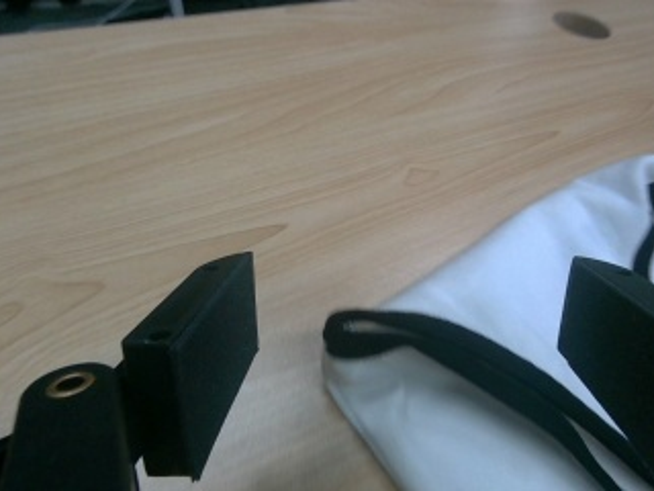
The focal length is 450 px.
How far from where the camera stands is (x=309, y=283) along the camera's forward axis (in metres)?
0.176

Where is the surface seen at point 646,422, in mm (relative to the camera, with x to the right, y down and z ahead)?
(53, 30, 69)

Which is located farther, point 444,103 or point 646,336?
point 444,103

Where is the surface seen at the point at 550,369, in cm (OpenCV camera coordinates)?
(7.7, 4.3, 14.6)

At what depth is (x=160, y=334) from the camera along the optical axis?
70 millimetres

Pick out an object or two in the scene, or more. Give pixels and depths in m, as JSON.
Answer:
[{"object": "cloth", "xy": [546, 277], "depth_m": 0.174}]

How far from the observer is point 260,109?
9.68 inches

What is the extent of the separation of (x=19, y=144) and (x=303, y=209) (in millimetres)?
135

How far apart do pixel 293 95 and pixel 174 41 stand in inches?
3.52

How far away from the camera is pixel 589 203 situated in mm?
192

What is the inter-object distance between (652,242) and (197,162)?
21.2 cm

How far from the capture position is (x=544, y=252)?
181 millimetres

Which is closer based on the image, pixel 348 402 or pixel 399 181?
pixel 348 402

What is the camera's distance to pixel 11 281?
6.67 inches

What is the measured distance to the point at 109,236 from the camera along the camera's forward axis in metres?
0.185

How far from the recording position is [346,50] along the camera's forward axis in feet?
0.965

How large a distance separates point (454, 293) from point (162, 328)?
112 mm

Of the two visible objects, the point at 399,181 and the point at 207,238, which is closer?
the point at 207,238
